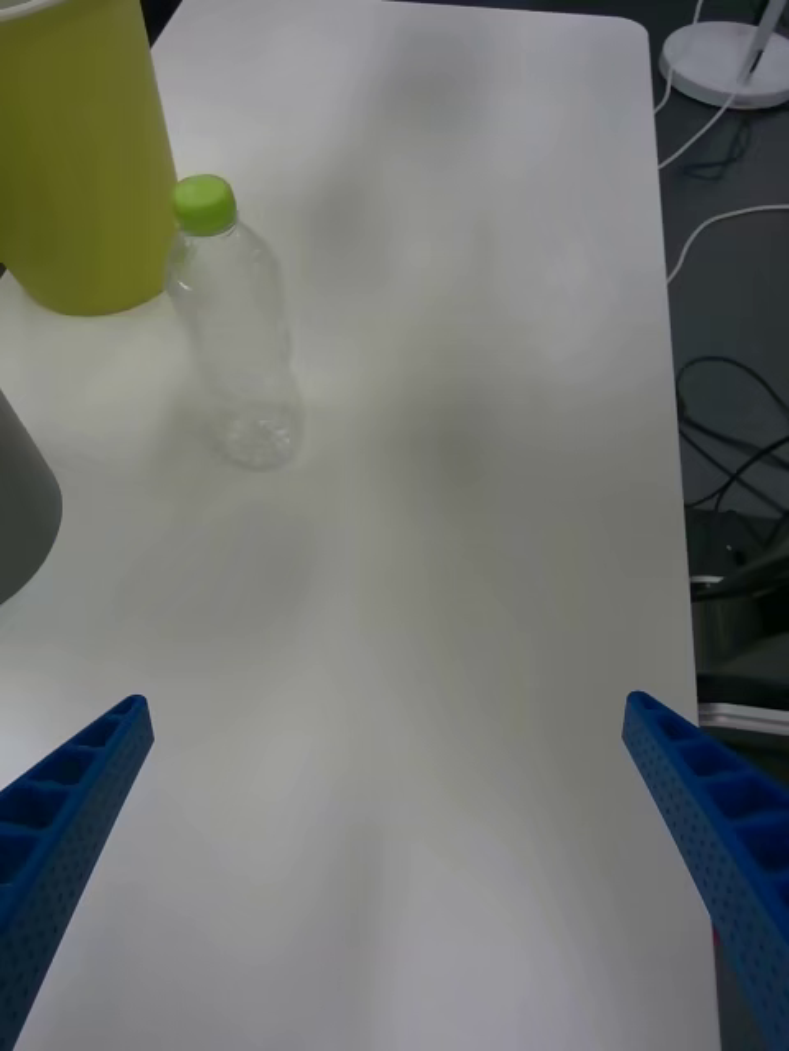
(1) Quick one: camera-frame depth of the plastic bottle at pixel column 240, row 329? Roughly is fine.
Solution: ~37 centimetres.
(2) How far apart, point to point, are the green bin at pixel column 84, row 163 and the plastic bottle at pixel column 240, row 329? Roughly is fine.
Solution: ~21 centimetres.
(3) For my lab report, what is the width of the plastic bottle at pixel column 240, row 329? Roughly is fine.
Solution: ~6 centimetres.
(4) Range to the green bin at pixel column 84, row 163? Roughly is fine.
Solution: ~45 centimetres.
